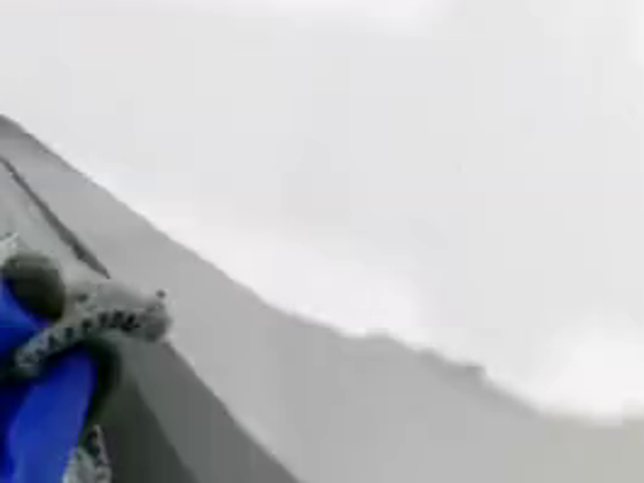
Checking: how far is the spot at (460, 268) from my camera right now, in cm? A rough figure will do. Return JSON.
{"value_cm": 17}
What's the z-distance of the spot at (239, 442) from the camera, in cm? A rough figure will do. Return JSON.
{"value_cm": 19}
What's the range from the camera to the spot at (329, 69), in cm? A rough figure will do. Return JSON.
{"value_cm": 18}
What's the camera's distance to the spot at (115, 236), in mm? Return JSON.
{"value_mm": 208}
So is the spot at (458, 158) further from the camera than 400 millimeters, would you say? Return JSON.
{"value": false}
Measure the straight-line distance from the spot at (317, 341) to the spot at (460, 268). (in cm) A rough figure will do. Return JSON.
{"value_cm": 3}
